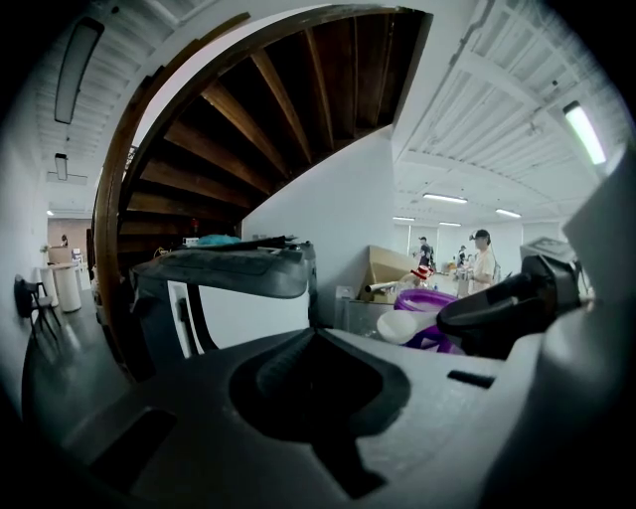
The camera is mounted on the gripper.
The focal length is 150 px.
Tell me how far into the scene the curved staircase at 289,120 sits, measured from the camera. I'd estimate 78.6 cm.
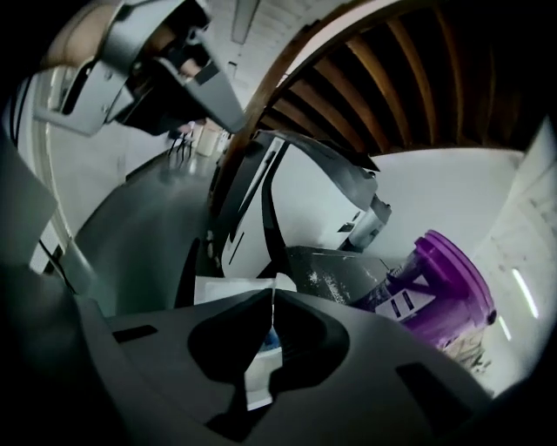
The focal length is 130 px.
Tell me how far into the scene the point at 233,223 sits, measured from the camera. I'd estimate 67.4 cm.
